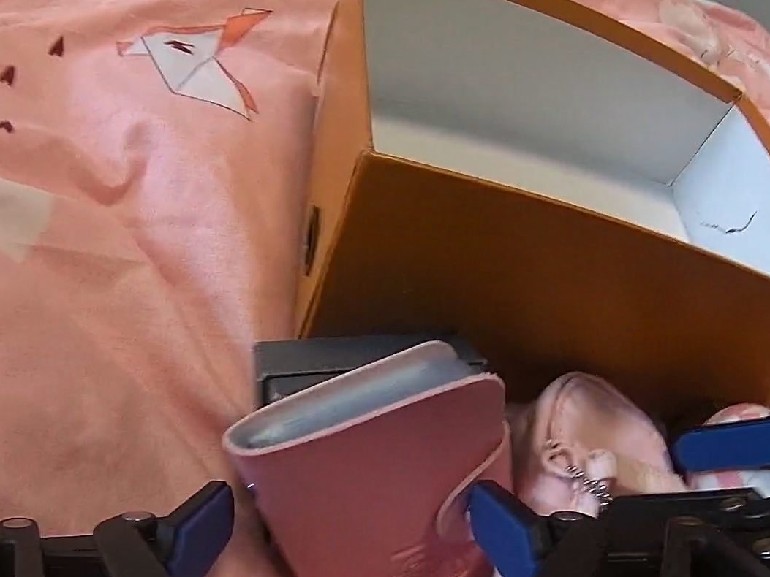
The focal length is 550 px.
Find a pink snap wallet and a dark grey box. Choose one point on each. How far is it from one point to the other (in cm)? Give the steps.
Pink snap wallet: at (379, 495), depth: about 14.6 cm
Dark grey box: at (292, 363), depth: about 16.0 cm
Difference across the image: about 4.4 cm
Depth difference = 16.0 - 14.6 = 1.4 cm
Distance = sqrt(difference across the image^2 + depth difference^2) = sqrt(4.4^2 + 1.4^2) = 4.6 cm
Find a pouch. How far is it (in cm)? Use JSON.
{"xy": [591, 422], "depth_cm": 18.4}
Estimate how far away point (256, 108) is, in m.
0.273
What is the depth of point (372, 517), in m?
0.150
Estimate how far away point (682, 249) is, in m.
0.146
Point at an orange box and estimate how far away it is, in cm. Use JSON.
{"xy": [570, 254], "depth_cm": 15.3}
